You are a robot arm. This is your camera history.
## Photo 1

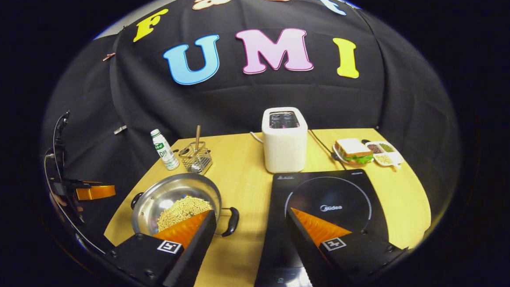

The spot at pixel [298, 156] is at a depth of 0.38 metres.
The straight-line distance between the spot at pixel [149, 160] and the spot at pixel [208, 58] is 0.86 metres.
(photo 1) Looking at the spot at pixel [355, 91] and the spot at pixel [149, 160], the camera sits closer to the spot at pixel [355, 91].
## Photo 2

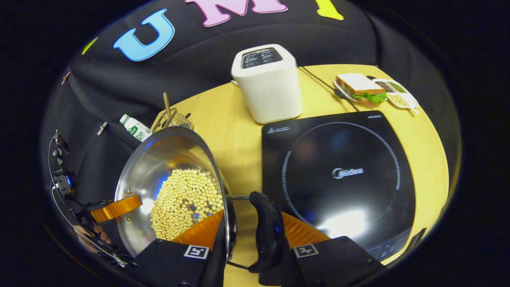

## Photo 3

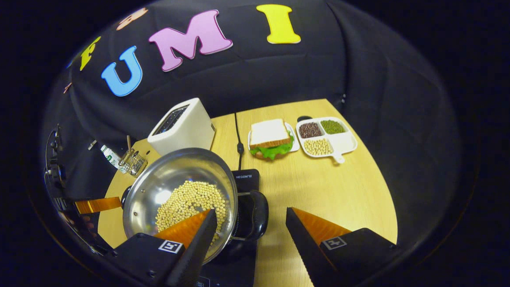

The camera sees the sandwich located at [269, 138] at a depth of 0.34 metres.
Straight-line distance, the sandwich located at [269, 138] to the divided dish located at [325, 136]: 0.15 metres.
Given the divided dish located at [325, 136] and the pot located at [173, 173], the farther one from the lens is the divided dish.
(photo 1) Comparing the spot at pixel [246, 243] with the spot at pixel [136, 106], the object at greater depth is the spot at pixel [136, 106].
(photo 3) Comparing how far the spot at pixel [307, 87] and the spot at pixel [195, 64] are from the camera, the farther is the spot at pixel [307, 87].
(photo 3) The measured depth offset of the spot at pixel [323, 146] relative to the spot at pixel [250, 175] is 0.05 metres.
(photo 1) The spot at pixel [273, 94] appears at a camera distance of 0.69 metres.
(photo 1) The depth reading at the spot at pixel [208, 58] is 0.57 metres.
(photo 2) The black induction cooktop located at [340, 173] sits 0.18 metres from the camera.
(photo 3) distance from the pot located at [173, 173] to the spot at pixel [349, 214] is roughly 0.39 metres
